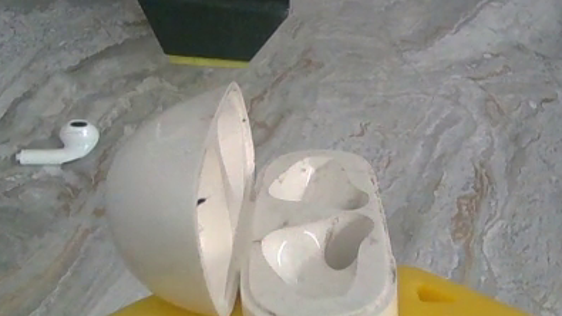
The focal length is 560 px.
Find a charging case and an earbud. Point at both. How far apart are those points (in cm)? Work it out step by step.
Charging case: pixel (295, 244), depth ≈ 7.6 cm
Earbud: pixel (80, 134), depth ≈ 23.2 cm
Gap across the image ≈ 9.5 cm
Depth gap = 23.2 − 7.6 = 15.6 cm
Distance = √(gap across the image² + depth gap²) = √(9.5² + 15.6²) = 18.3 cm
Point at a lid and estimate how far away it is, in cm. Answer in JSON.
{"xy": [181, 175], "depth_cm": 6.6}
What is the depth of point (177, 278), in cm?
6.5
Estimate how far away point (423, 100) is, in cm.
31.8
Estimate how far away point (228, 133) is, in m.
0.088
